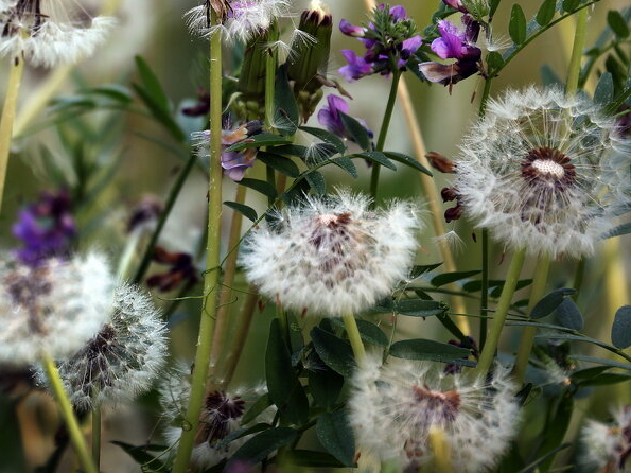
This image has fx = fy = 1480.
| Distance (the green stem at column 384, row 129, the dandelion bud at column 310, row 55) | 3cm |
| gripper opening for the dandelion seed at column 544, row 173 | 4cm |
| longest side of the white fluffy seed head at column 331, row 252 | 4cm |
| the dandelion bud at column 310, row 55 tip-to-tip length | 3cm |
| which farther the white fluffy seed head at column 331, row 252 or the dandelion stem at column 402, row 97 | The dandelion stem |
